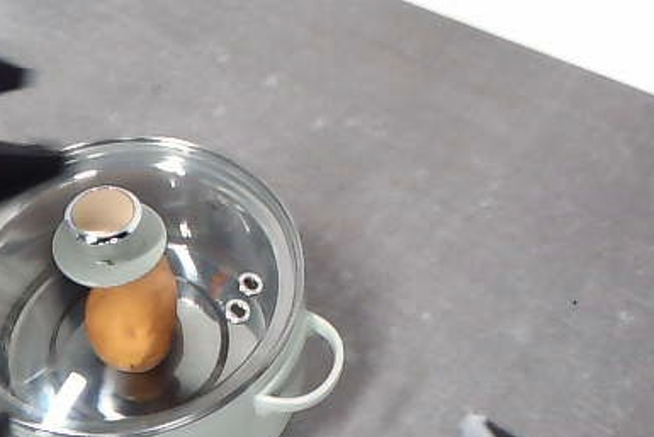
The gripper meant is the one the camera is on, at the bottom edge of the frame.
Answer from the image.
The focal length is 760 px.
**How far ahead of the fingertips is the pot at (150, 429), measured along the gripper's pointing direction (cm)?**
25.9 cm

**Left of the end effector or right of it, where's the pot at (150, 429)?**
left

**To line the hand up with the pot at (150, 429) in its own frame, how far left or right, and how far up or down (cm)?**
5.0 cm left and 16.1 cm down

